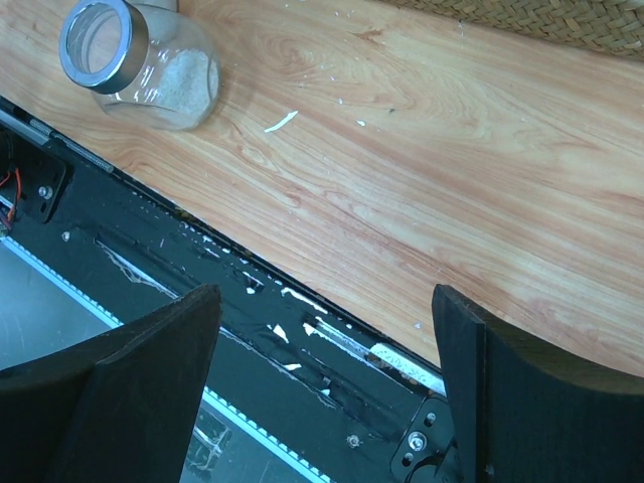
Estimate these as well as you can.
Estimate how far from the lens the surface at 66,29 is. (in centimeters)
32.0 cm

